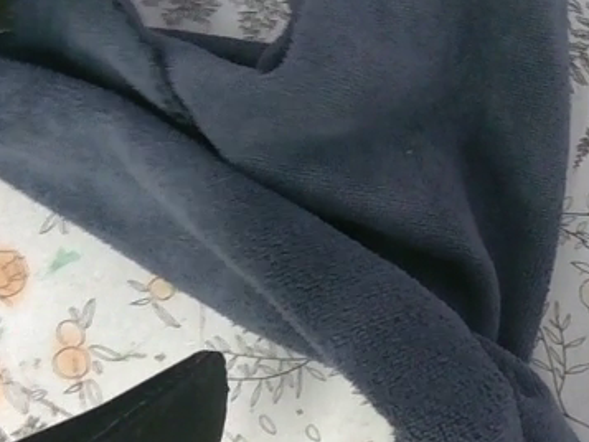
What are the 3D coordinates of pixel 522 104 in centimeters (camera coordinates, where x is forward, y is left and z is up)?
(19.9, -6.5, 3.3)

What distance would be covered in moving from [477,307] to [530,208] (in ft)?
0.11

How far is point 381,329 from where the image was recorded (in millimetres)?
176

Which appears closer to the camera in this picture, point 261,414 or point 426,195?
point 426,195

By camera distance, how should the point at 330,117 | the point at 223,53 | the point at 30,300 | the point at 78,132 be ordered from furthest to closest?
the point at 30,300 > the point at 223,53 > the point at 78,132 > the point at 330,117

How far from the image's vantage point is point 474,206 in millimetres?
206

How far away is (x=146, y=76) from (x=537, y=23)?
105 millimetres

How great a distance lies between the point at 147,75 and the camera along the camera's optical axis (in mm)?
196

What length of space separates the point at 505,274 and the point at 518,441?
52 mm

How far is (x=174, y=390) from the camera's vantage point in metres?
0.12

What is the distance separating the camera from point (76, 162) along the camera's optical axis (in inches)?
8.58

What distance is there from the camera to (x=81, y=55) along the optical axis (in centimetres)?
20.9

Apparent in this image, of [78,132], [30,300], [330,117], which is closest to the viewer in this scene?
[330,117]

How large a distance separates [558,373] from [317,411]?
7.9cm

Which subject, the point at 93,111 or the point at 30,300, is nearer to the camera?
the point at 93,111

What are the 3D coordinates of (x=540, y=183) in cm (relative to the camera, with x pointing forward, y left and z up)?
(20.1, -7.1, 1.1)

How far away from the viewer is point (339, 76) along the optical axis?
0.18m

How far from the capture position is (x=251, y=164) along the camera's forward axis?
187mm

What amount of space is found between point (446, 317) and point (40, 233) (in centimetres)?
14.8

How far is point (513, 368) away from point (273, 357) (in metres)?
0.08

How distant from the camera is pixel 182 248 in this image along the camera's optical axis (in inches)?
8.86

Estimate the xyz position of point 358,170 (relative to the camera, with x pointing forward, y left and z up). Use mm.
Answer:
(190, -18, 13)

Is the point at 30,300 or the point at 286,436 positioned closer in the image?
the point at 286,436
